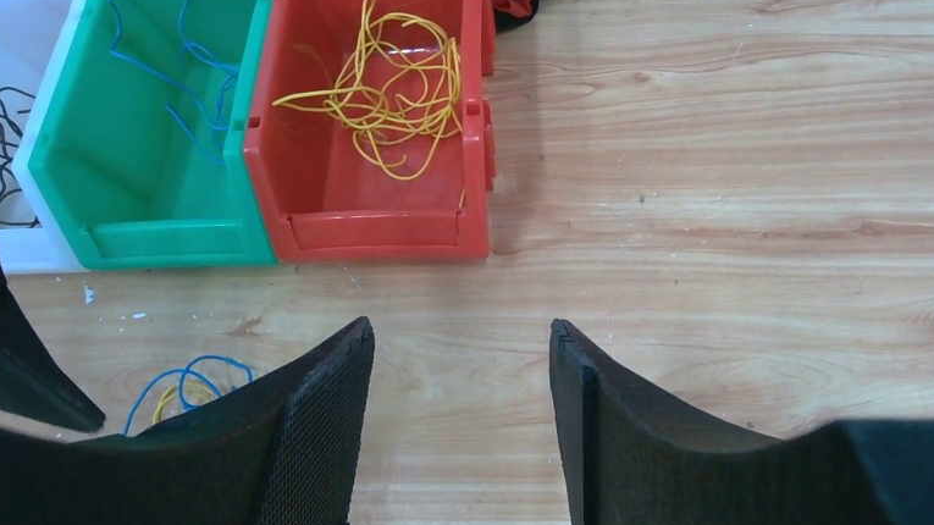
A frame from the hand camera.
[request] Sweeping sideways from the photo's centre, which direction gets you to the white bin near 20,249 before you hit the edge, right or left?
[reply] left
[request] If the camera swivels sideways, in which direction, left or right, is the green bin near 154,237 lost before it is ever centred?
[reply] right
